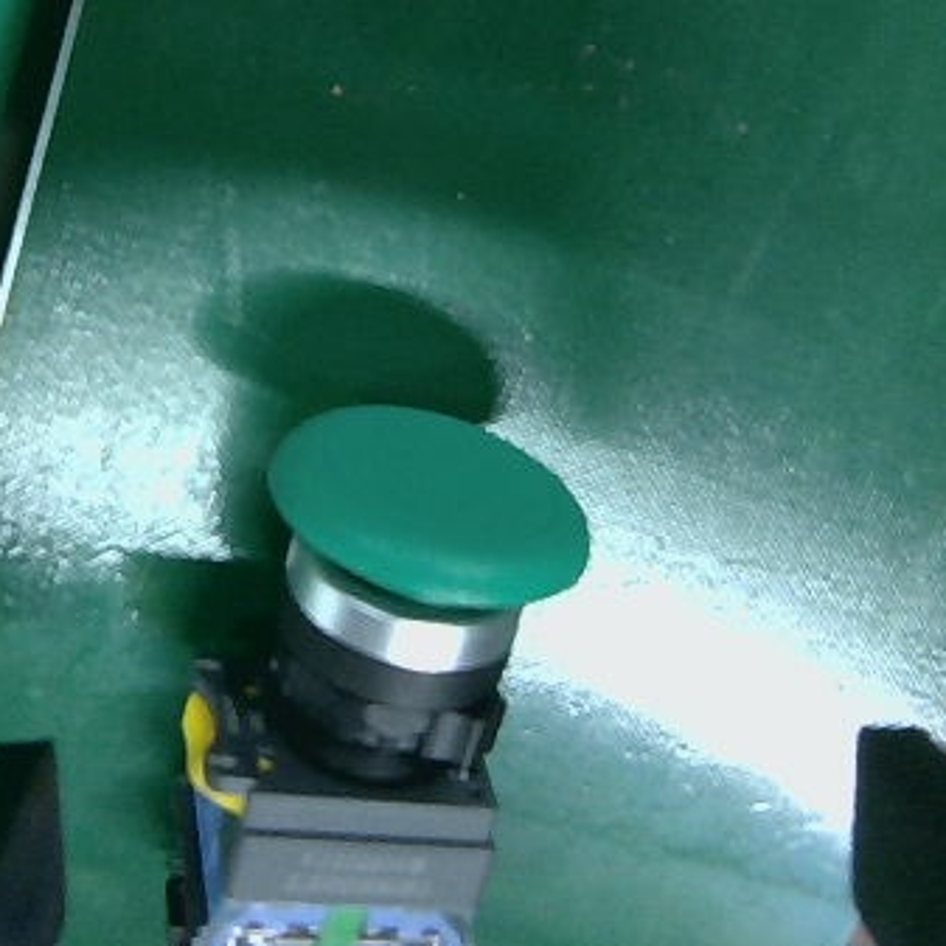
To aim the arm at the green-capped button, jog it 0 cm left and 3 cm up.
